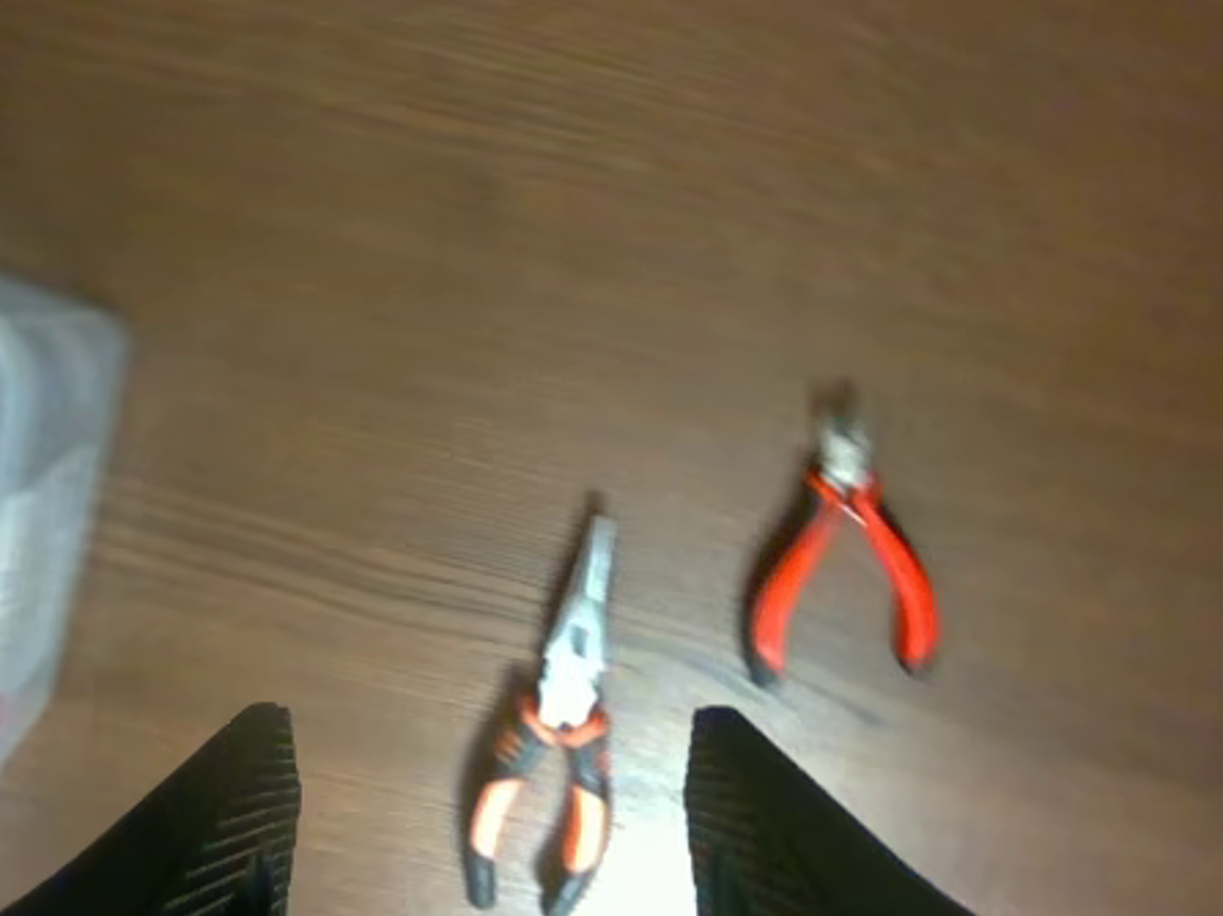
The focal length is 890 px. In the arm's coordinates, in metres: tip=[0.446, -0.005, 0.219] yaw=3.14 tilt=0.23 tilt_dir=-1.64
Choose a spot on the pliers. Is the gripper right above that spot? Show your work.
Pliers: pixel (558, 719)
Going straight down, the gripper lands at: (479, 396)
Error right in the picture ≈ 0.029 m
Error up in the picture ≈ -0.120 m
Picture right, in the arm's axes = (cos(yaw), sin(yaw)) = (cos(3.14), sin(3.14)) = (-1.000, 0.002)
Picture up, in the arm's axes = (-sin(yaw), cos(yaw)) = (-0.002, -1.000)
Move = error right · picture right + error up · picture up = 0.029 · (-1.000, 0.002) + (-0.120) · (-0.002, -1.000) = (-0.029, 0.120) m
Target = tip + move = (0.446, -0.005) + (-0.029, 0.120) = (0.417, 0.115) m
Distance to move = √((-0.029)² + 0.120²) = 0.123 m
Lined up (within 0.02 m)? 0.123 ≥ 0.02, so no
